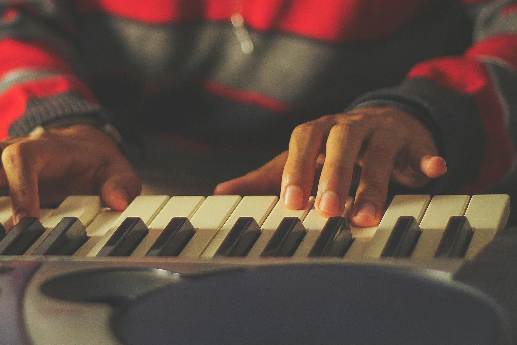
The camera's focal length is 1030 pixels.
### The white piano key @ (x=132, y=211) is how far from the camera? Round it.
25 inches.

